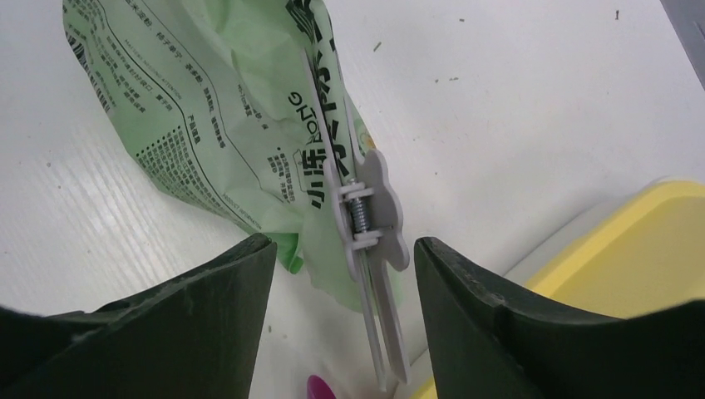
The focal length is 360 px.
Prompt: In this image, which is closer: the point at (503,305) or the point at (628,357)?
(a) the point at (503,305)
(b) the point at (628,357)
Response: (b)

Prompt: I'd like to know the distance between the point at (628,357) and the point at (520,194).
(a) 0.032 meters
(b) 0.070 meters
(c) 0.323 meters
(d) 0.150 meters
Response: (c)

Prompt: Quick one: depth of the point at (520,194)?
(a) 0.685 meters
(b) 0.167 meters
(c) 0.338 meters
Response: (c)

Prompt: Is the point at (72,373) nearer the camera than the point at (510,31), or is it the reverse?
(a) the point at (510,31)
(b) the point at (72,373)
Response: (b)

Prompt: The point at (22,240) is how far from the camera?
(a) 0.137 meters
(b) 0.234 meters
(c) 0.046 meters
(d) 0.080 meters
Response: (b)

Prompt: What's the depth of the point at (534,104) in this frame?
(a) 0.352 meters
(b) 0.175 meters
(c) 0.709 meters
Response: (a)

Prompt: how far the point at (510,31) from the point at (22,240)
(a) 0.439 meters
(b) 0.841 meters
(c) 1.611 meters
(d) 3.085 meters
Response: (a)

